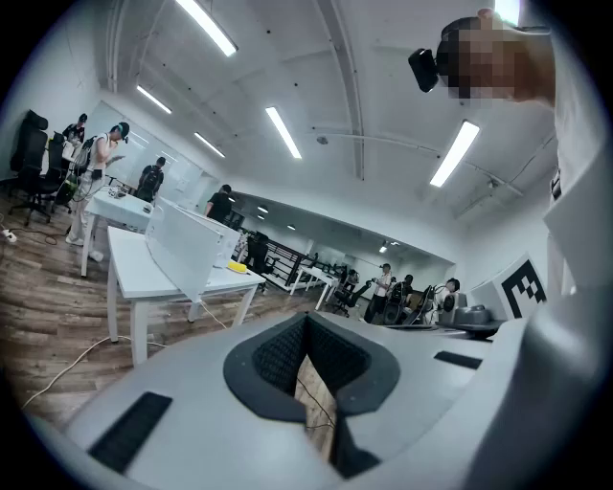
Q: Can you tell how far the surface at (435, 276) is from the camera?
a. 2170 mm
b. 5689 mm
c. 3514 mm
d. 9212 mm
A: c. 3514 mm
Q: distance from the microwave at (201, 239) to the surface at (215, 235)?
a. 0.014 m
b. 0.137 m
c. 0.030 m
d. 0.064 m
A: d. 0.064 m
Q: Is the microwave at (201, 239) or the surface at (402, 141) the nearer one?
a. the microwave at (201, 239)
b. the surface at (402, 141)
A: a. the microwave at (201, 239)
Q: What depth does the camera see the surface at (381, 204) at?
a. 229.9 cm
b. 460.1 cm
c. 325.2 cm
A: c. 325.2 cm
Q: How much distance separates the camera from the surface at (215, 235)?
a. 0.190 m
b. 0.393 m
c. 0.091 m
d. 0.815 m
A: b. 0.393 m
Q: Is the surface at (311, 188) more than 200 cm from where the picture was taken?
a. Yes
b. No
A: a. Yes
